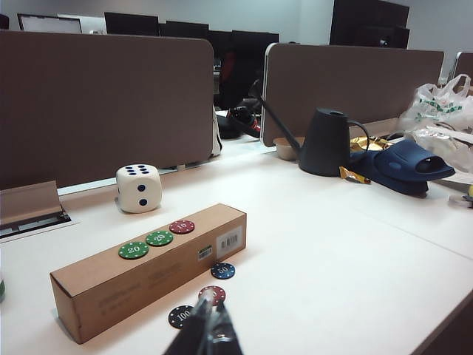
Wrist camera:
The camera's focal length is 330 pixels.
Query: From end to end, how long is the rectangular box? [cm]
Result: 29.4
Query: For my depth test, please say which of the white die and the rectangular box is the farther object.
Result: white die
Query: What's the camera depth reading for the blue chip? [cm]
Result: 52.3
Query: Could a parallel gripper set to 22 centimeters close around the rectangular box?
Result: yep
